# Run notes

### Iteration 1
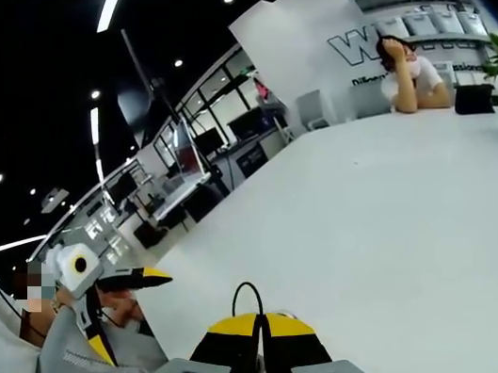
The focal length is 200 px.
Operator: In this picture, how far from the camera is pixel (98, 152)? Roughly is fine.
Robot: Close to 12 feet.
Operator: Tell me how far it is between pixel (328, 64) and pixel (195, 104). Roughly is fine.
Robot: Around 11 feet.
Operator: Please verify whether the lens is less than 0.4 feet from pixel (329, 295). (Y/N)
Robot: N
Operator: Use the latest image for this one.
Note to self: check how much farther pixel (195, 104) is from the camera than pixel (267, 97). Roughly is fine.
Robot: The gap is 6 feet.

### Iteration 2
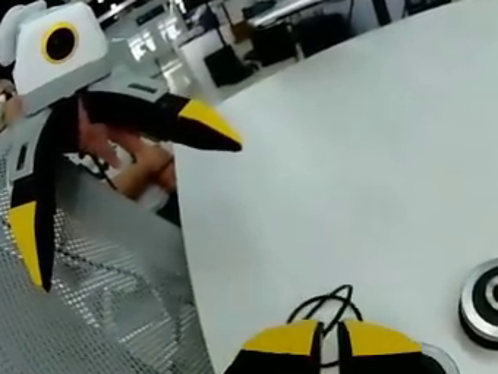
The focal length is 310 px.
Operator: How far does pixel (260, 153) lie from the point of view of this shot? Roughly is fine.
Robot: Depth: 1 foot.

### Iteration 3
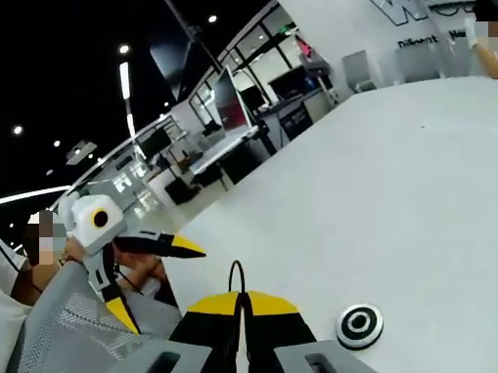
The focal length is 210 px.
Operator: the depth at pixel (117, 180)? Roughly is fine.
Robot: Pixel (117, 180) sits about 15 feet away.
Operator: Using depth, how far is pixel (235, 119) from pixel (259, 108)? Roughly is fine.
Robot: About 8 feet, straight-line.
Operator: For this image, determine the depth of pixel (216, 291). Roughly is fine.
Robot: It's about 1 foot away.
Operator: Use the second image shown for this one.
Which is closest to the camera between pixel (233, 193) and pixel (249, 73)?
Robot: Pixel (233, 193), it seems.
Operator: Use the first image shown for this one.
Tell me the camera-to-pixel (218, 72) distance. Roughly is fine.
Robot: Estimated at 12 feet.

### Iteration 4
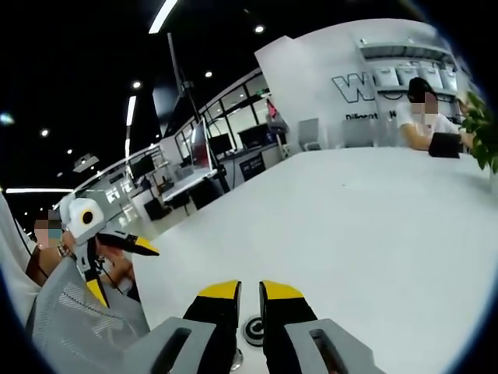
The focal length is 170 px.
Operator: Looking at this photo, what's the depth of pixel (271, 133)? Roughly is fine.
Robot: 8 feet, roughly.
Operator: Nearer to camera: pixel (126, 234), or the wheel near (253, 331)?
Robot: Pretty sure it's the wheel near (253, 331).

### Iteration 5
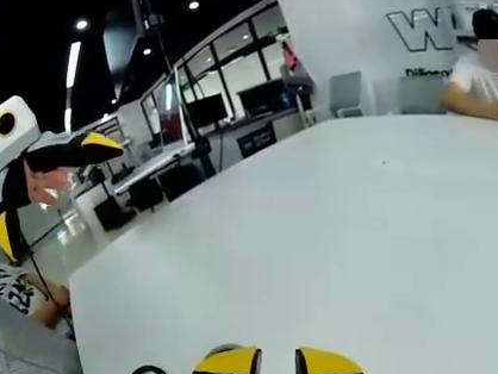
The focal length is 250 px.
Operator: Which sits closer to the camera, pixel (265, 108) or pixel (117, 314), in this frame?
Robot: That's pixel (117, 314).
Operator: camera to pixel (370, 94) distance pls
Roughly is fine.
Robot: Roughly 7 feet.
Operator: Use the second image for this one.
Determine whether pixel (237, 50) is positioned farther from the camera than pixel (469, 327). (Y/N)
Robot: Y
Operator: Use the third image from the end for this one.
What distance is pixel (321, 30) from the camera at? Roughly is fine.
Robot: Roughly 6 feet from the viewpoint.

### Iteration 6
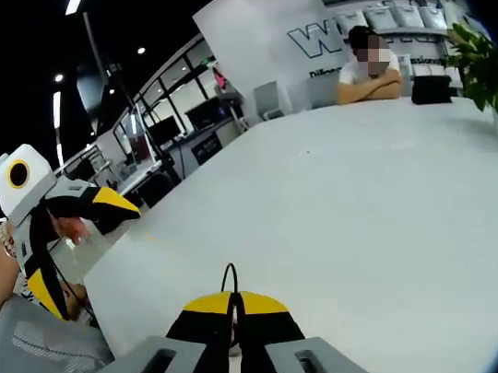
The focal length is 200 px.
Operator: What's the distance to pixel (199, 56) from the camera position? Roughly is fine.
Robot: It's 10 feet away.
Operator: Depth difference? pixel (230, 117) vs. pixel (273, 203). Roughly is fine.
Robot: Roughly 7 feet farther from the camera.
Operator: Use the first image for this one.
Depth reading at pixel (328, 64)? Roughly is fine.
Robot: It's roughly 6 feet from the lens.
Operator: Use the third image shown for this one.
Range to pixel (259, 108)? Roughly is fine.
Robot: Around 9 feet.
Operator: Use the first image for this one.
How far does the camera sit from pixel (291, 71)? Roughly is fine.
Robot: The depth is 7 feet.
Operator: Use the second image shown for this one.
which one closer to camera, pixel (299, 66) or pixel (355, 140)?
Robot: Pixel (355, 140) is closest.
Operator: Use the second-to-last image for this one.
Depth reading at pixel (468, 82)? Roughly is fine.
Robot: Somewhere near 2 feet.
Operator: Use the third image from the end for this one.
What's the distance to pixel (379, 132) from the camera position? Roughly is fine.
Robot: The depth is 5 feet.
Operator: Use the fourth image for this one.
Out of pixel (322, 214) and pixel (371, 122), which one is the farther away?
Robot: Pixel (371, 122) lies farther out.
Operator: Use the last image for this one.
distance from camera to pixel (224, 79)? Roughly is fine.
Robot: About 8 feet from the camera.
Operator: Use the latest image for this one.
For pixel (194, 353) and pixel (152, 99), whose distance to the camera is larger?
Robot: Pixel (152, 99) is further.
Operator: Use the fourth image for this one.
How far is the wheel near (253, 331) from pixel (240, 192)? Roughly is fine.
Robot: Roughly 2 feet.
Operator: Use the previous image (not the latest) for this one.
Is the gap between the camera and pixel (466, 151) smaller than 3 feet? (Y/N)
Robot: Y
